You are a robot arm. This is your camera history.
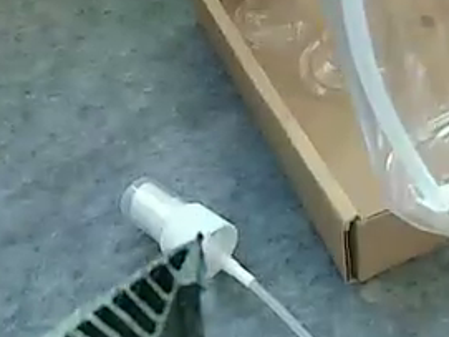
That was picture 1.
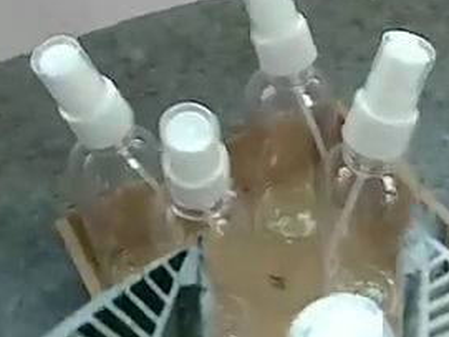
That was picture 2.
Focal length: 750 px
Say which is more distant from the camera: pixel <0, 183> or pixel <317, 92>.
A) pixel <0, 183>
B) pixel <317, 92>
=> A
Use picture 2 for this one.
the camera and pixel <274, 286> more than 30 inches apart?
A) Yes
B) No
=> B
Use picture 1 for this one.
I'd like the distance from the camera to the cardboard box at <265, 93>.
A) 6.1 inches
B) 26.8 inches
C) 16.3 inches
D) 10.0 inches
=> D
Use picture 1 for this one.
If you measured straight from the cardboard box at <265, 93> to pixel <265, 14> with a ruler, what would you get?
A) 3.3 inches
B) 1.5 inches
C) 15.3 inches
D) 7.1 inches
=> A
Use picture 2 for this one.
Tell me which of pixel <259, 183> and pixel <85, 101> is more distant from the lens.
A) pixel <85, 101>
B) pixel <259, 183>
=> B
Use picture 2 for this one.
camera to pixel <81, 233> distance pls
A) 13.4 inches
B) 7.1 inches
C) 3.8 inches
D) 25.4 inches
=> A
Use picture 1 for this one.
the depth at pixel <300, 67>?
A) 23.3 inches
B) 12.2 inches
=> B
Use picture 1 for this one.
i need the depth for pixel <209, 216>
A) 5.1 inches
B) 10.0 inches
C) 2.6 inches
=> B
